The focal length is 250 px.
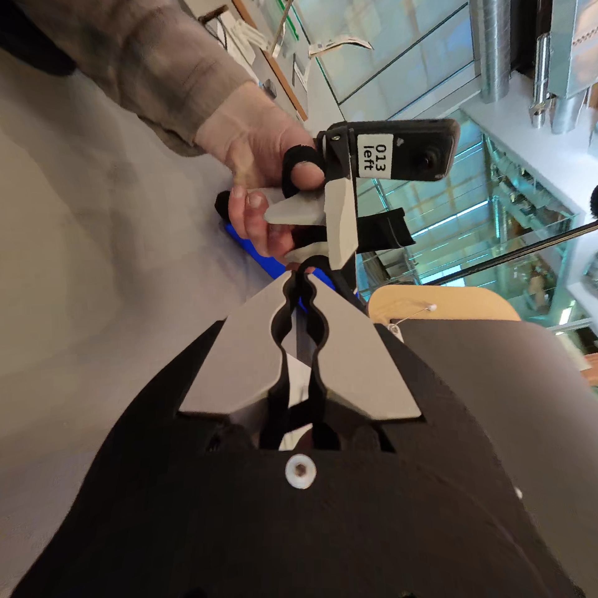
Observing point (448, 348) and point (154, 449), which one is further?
point (448, 348)

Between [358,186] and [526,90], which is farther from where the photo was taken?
[358,186]

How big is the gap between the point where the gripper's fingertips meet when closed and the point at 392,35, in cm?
541.0

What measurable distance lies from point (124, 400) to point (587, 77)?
4249 mm

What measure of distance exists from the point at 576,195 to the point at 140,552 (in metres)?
3.819

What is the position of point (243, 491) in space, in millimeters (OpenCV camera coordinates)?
(-10, 36, 47)

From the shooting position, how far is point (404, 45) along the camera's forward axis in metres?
3.773

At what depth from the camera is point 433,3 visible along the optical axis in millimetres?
3453

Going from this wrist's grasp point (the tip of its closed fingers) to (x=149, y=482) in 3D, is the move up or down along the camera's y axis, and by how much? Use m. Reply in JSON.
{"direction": "down", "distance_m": 0.050}

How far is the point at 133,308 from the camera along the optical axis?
230 mm

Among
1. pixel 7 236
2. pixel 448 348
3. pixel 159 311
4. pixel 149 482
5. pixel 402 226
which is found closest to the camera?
pixel 149 482

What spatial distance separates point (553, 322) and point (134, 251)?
222.59 inches

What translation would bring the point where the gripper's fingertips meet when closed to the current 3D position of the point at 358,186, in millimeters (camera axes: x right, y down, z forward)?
(1193, -2220, 4840)

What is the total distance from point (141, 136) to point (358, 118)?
204.82 inches

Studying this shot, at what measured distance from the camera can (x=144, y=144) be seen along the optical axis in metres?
0.313

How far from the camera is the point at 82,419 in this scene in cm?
17.4

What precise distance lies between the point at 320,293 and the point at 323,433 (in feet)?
0.743

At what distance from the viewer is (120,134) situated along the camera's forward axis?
0.289 metres

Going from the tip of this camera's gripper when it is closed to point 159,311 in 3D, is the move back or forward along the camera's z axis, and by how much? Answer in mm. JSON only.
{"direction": "forward", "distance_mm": 97}

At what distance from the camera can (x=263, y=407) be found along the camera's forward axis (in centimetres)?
6.8

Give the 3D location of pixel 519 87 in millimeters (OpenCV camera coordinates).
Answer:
(3126, -2989, 3554)

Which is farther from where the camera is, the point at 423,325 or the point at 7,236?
the point at 423,325

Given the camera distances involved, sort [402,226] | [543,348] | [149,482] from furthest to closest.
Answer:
1. [402,226]
2. [543,348]
3. [149,482]

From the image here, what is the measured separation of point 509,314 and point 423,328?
0.155 meters

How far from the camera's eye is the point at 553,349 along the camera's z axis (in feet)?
1.207

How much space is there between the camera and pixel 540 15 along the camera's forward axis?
2.725 meters

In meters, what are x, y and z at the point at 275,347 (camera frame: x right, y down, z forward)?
(-0.008, 0.016, 0.083)
